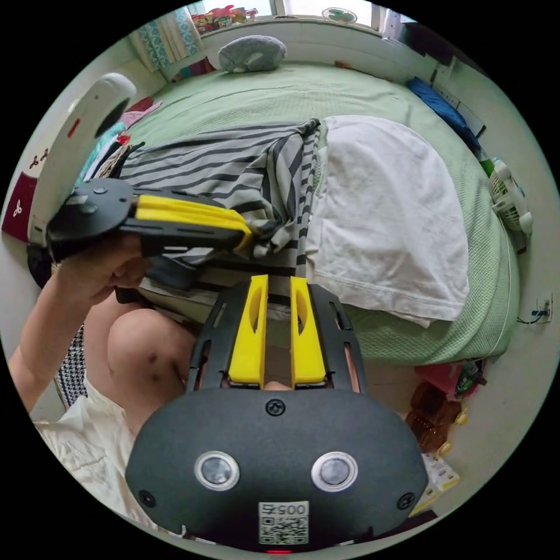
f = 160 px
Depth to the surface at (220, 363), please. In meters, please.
0.063
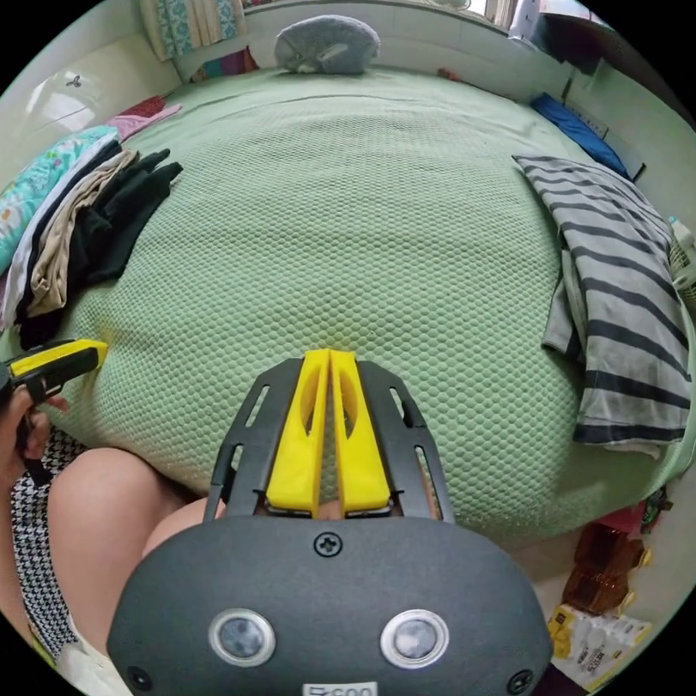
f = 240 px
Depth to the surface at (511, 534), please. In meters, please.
0.128
